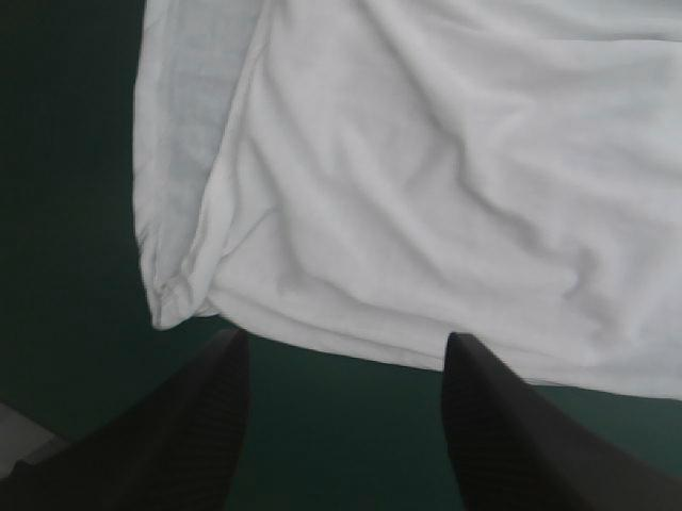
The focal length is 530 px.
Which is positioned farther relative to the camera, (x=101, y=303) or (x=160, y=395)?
(x=101, y=303)

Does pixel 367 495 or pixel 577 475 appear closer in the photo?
pixel 577 475

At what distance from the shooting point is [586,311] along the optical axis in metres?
0.27

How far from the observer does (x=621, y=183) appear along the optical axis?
0.25 m

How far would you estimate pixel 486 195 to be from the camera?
0.27m

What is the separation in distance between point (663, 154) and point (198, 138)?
0.778ft

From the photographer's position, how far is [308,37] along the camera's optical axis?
0.29 metres

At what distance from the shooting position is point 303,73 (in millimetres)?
288

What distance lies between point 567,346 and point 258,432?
0.17m

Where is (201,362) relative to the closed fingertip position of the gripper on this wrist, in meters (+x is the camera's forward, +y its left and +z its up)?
(-0.022, 0.027, 0.007)

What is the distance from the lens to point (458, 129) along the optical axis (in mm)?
272

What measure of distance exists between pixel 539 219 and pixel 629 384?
9.7cm

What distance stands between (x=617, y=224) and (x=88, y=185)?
0.29 m

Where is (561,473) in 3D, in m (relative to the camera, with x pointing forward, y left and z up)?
(0.068, -0.028, -0.031)

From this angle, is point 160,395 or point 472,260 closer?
point 160,395

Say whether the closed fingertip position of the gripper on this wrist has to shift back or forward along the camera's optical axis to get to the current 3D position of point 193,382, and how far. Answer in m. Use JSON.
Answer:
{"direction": "back", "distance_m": 0.030}

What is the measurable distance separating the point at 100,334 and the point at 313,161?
0.529 feet

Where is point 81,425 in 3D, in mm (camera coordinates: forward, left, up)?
(312, 151, -114)

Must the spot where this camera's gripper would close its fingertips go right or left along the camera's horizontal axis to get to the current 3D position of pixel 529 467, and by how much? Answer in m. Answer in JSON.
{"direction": "right", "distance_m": 0.024}

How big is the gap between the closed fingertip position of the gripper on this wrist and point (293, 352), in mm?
178

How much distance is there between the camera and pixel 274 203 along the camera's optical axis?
287 mm

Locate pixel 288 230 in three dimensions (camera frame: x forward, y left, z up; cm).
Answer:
(28.3, 2.8, 0.0)

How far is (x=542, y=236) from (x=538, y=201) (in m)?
0.02

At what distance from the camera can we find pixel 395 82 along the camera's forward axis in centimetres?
27.9

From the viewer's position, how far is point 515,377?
98mm
